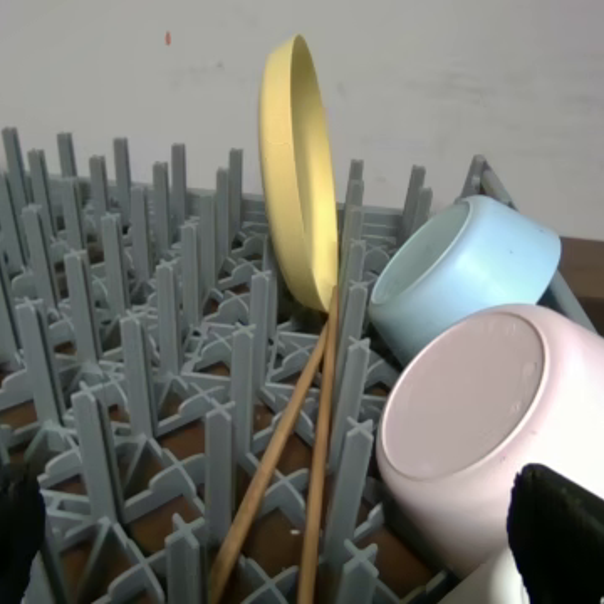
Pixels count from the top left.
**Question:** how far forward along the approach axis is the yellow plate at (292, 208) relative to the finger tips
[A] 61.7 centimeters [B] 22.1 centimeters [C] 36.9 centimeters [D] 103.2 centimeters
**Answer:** [B] 22.1 centimeters

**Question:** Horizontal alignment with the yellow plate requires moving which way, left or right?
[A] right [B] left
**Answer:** [A] right

